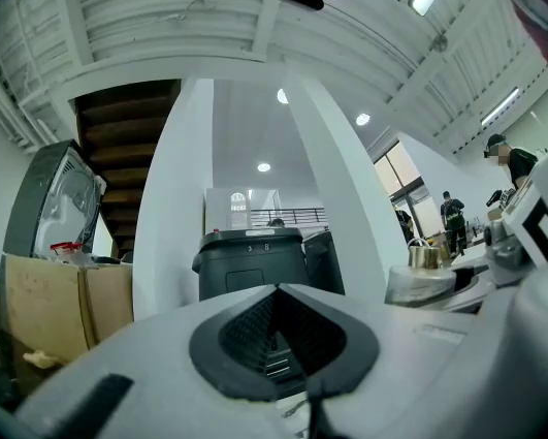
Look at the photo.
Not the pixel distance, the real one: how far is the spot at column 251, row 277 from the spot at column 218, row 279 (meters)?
0.137 meters
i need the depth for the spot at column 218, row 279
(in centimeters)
60.4 centimeters
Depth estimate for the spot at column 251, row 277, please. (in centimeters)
63.3 centimeters
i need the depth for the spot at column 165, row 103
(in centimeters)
106.7 centimeters
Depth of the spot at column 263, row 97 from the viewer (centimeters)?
349.4 centimeters
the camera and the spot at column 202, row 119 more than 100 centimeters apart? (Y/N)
Y
